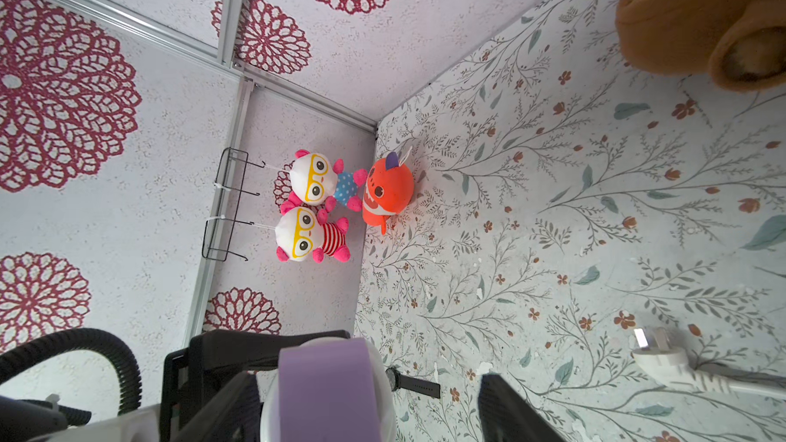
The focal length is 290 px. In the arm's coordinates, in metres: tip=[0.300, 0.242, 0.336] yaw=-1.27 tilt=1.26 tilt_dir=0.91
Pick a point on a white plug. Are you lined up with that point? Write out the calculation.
White plug: pixel (662, 359)
Spot straight below the gripper: (370, 392)
Gap right in the picture: about -0.014 m (as if seen from straight overhead; perspective puts the point's pixel right of the landing spot)
Gap up in the picture: about 0.016 m
Picture right, in the arm's axes = (cos(yaw), sin(yaw)) = (cos(-1.27), sin(-1.27)) = (0.296, -0.955)
Picture up, in the arm's axes = (-sin(yaw), cos(yaw)) = (0.955, 0.296)
Move = gap right * picture right + gap up * picture up = -0.014 * (0.296, -0.955) + 0.016 * (0.955, 0.296) = (0.011, 0.018) m
Goal = tip + move = (0.300, 0.242) + (0.011, 0.018) = (0.311, 0.260) m
Length of the move = sqrt(0.011^2 + 0.018^2) = 0.021 m
Lined up (within 0.02 m)? 0.021 >= 0.02, so no
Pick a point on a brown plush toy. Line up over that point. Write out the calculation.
Brown plush toy: pixel (697, 21)
Spot straight below the gripper: (370, 392)
Gap right in the picture: about 0.094 m
Gap up in the picture: about 0.241 m
Picture right, in the arm's axes = (cos(yaw), sin(yaw)) = (cos(-1.27), sin(-1.27)) = (0.296, -0.955)
Picture up, in the arm's axes = (-sin(yaw), cos(yaw)) = (0.955, 0.296)
Move = gap right * picture right + gap up * picture up = 0.094 * (0.296, -0.955) + 0.241 * (0.955, 0.296) = (0.258, -0.018) m
Goal = tip + move = (0.300, 0.242) + (0.258, -0.018) = (0.558, 0.224) m
Length of the move = sqrt(0.258^2 + (-0.018)^2) = 0.259 m
Lined up already (within 0.02 m)? 0.259 >= 0.02, so no
